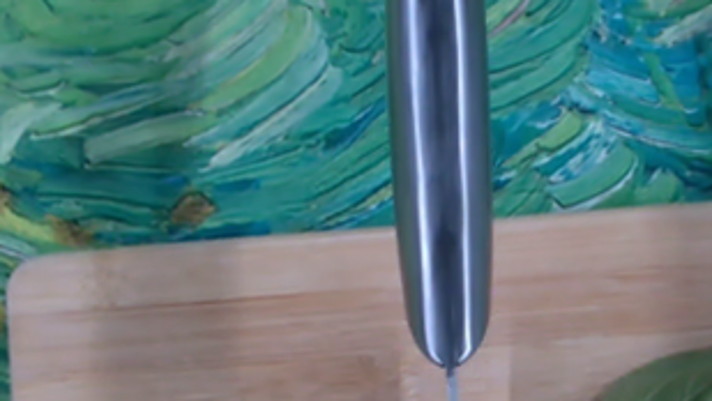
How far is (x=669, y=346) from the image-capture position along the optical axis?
282mm

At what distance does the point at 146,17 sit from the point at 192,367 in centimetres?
11.1

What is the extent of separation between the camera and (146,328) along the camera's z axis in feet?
0.980

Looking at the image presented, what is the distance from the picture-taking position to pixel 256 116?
0.323 m

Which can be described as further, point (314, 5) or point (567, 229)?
point (314, 5)

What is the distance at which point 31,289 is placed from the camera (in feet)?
1.003

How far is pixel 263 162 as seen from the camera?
0.320 metres

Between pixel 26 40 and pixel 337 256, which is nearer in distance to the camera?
pixel 337 256

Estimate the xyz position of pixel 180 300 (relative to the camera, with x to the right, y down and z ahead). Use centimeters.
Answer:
(-4.9, 2.8, 29.9)

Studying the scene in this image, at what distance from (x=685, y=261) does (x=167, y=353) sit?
14.8cm

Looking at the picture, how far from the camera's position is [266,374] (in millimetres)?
293

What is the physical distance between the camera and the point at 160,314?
0.299 meters

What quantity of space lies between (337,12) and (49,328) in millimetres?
126

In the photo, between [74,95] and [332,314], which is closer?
[332,314]

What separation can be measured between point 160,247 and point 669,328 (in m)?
0.145

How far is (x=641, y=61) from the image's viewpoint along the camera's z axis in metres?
0.315

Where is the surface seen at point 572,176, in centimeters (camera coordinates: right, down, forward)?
(6.5, -0.7, 31.1)

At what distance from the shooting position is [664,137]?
31.0cm

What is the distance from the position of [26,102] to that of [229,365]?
10.5cm

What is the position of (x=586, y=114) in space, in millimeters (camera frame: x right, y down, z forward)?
(70, -27, 314)

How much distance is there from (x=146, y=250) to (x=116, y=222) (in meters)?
0.023
